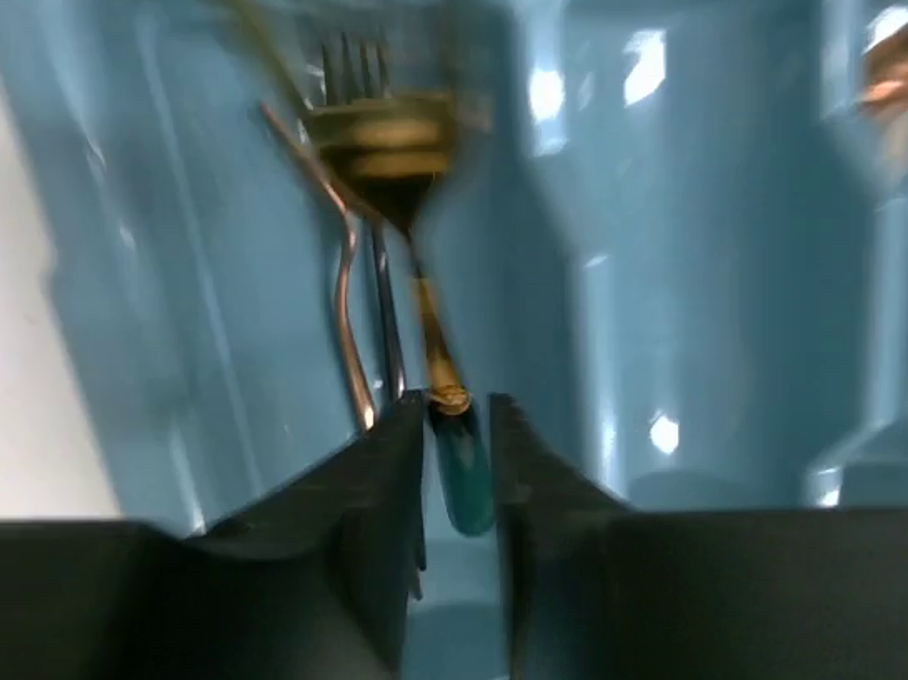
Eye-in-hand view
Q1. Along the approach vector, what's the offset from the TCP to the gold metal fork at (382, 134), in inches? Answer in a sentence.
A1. Projected onto the approach axis, the distance from the fingertips to the gold metal fork at (382, 134) comes to 4.3 inches.

